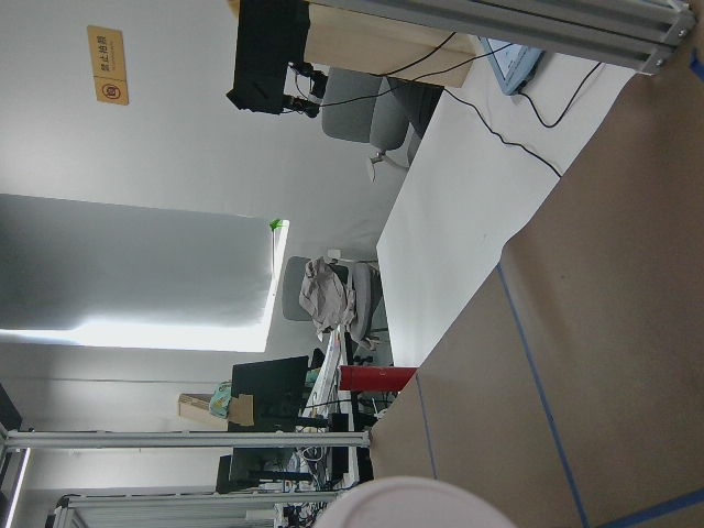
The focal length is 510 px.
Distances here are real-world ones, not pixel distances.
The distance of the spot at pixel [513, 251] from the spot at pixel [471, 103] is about 54 cm.
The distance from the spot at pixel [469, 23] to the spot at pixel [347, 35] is 73 cm.
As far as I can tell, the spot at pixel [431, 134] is 142 cm from the camera.
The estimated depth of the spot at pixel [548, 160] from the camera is 89 cm.
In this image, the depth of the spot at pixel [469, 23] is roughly 47 cm.
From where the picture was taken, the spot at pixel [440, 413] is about 100 cm away.
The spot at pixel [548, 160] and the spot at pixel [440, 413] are 52 cm apart.
